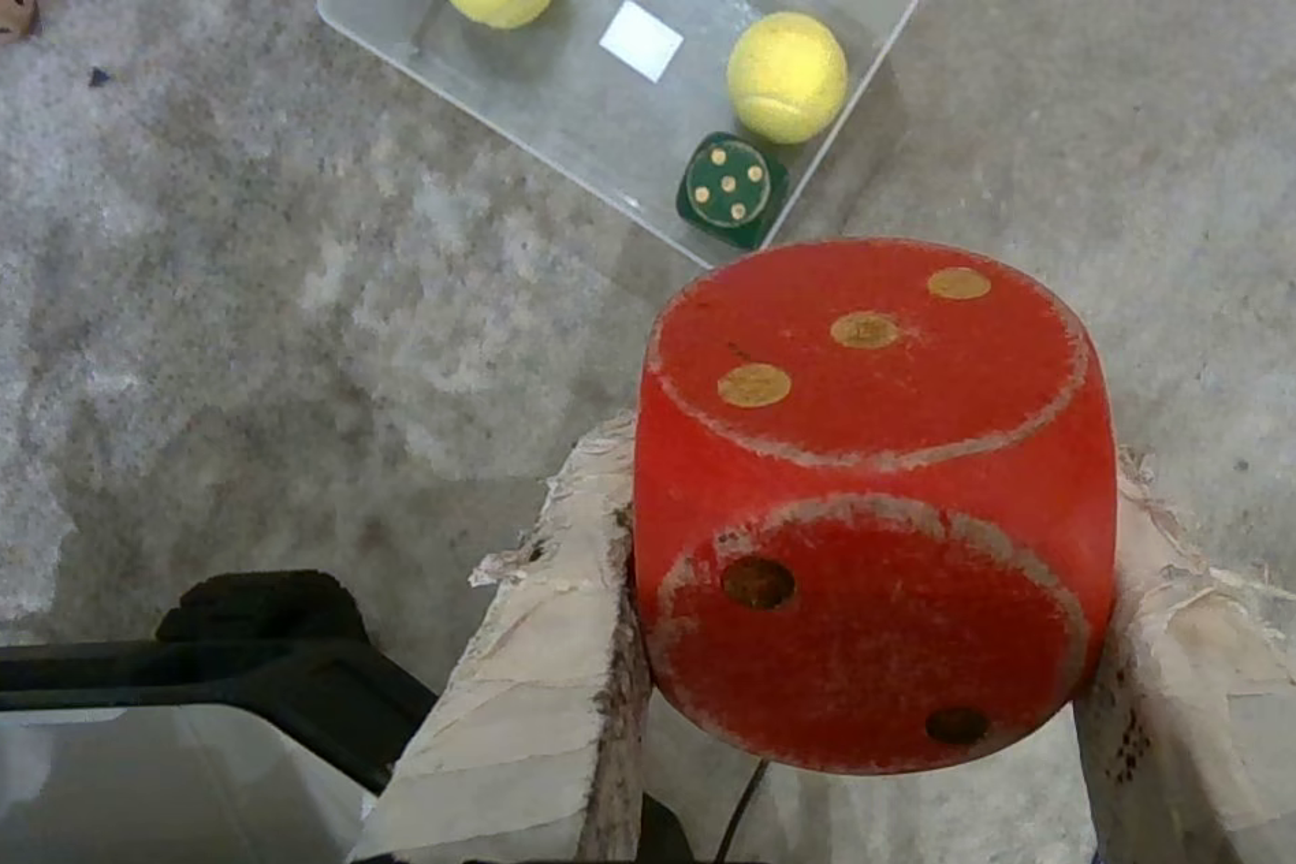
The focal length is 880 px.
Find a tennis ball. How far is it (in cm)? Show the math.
Position in the image: (788, 59)
Edges: (727, 77), (846, 77)
Size in pixels = 846 − 727 = 119 px
True size ≈ 6.5 cm
Distance from the camera = focal length × true size ÷ size in pixels = 880 × 6.5 ÷ 119 = 48.1 cm
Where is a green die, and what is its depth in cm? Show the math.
Position in the image: (733, 182)
Edges: (686, 166), (778, 212)
Size in pixels = √((778 − 686)² + (212 − 166)²) = 103 px
True size ≈ 5.6 cm
Distance from the camera = focal length × true size ÷ size in pixels = 880 × 5.6 ÷ 103 = 47.8 cm
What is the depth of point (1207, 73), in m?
0.515
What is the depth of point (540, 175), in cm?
54.3
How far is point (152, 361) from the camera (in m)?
0.571
